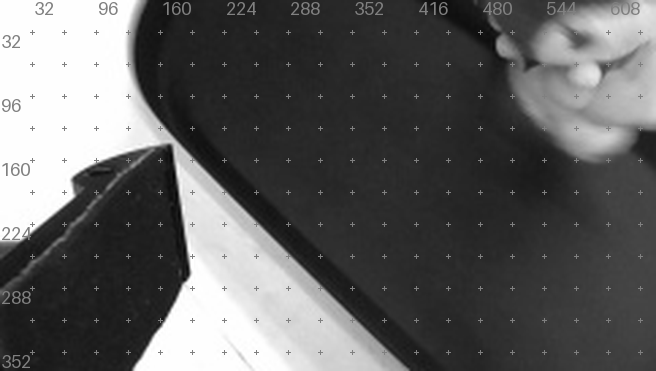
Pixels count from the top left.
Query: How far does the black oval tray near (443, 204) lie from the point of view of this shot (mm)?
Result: 245
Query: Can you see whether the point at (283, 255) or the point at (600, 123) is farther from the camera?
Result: point at (283, 255)
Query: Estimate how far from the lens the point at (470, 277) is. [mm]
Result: 231
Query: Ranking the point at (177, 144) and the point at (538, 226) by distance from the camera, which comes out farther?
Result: point at (177, 144)
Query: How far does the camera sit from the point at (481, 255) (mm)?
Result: 234
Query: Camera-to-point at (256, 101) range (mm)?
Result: 281
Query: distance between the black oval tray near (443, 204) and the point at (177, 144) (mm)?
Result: 123
